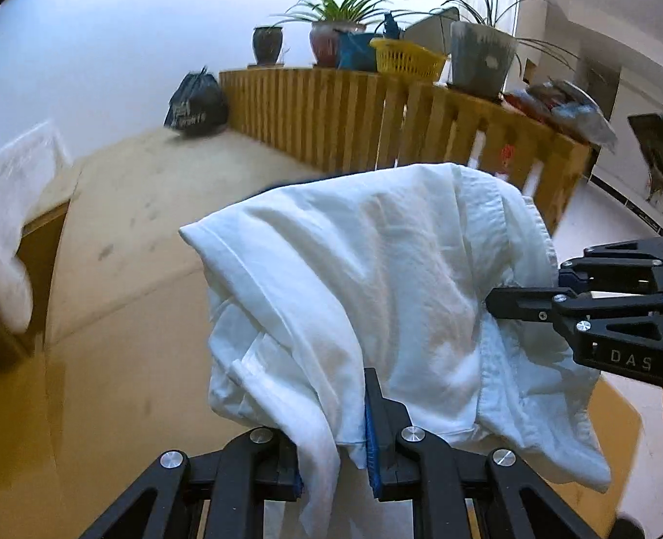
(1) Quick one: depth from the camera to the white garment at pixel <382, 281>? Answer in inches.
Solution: Depth: 4.8 inches.
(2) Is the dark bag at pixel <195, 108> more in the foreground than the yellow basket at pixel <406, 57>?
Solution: No.
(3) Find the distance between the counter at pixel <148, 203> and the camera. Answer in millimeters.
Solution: It's 622 millimeters away.
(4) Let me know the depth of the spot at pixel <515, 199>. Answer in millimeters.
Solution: Approximately 143 millimeters.
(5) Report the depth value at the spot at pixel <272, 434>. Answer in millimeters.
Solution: Estimated at 72 millimeters.
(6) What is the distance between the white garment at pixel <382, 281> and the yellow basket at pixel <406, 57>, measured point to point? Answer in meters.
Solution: About 0.595 meters apart.
